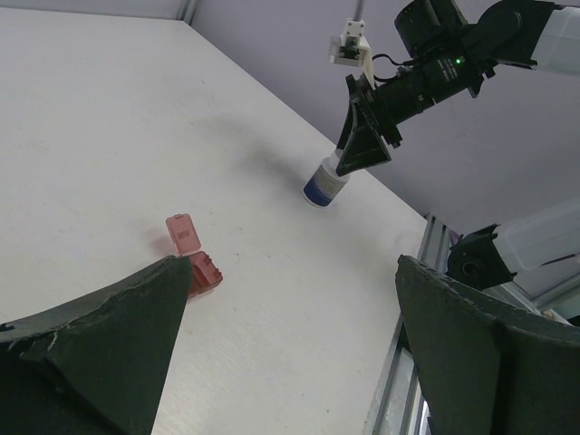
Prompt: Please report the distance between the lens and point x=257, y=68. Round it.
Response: 0.81 m

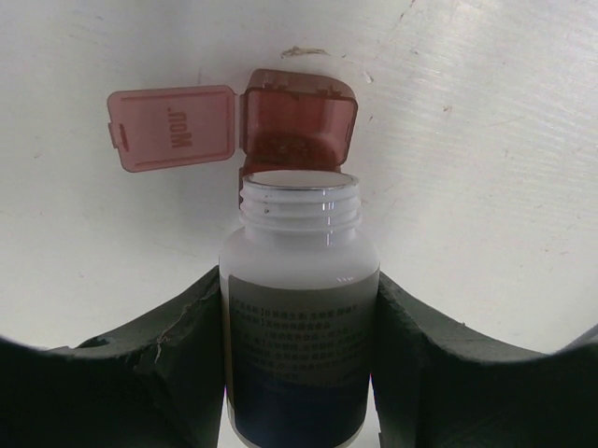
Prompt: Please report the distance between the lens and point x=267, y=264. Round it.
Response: 0.10 m

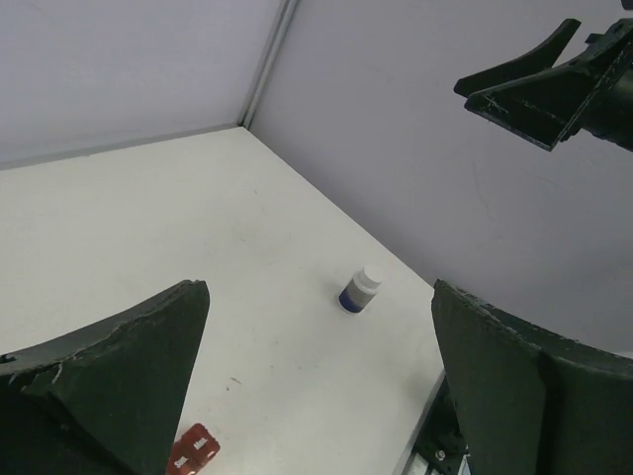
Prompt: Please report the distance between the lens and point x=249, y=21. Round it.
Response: 0.79 m

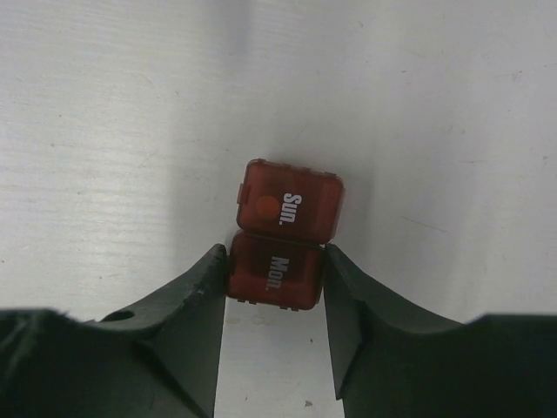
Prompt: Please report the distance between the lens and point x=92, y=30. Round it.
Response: 0.14 m

